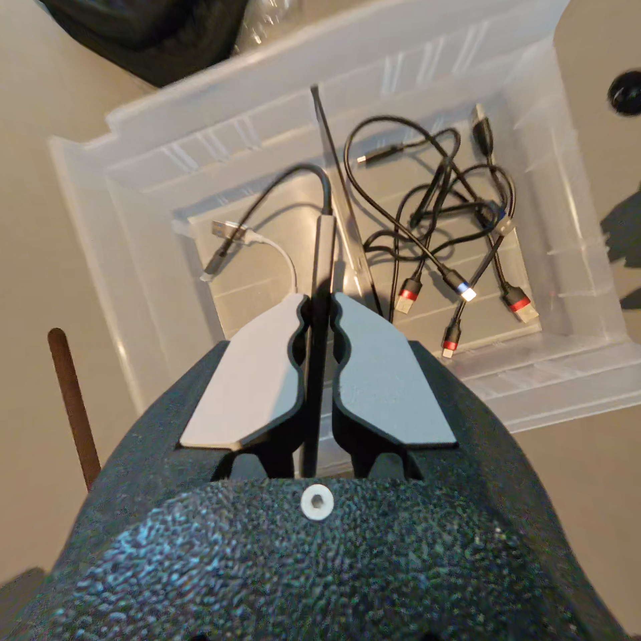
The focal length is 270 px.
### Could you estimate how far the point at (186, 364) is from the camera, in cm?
Estimated at 18.8 centimeters.

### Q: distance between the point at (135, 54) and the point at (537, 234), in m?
roughly 0.359 meters

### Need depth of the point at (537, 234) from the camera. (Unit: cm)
Roughly 20.1 centimeters from the viewpoint.

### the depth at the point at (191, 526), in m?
0.046 meters from the camera.

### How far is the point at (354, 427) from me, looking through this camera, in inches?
Looks like 2.7 inches.

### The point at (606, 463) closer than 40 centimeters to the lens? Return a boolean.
True

